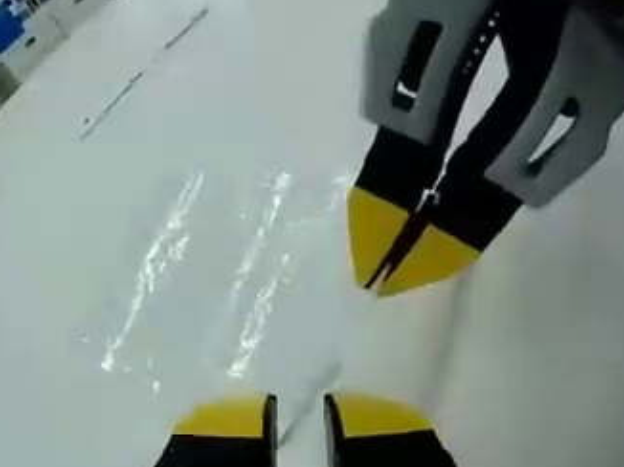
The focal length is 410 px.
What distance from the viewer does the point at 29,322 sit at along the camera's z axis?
0.962ft

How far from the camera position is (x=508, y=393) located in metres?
0.163

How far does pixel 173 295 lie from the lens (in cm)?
25.8

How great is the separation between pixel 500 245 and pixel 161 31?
608 mm

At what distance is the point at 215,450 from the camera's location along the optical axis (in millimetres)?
72

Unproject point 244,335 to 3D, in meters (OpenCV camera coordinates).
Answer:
(-0.038, 0.059, 0.225)

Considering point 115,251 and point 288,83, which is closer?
point 115,251

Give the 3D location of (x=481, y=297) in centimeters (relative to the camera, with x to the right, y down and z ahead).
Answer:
(8.6, 3.4, 19.3)

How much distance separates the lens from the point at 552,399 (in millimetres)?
153

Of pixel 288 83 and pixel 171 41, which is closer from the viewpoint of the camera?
pixel 288 83

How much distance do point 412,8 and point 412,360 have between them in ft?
0.510

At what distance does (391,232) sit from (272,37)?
14.22 inches

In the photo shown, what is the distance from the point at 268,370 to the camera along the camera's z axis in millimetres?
210

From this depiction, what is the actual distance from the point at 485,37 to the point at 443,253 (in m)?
0.073

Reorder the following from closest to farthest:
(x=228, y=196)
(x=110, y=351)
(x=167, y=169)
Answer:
(x=110, y=351) < (x=228, y=196) < (x=167, y=169)

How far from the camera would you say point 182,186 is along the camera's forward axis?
0.319 metres

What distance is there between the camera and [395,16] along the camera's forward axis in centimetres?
9.9

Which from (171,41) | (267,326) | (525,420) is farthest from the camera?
(171,41)

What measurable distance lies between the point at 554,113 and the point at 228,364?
0.199m

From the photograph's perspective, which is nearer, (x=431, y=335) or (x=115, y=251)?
(x=431, y=335)

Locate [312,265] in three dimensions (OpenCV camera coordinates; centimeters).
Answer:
(0.1, 1.8, 23.8)

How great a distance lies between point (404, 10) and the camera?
9.7 cm

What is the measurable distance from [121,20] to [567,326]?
942 mm
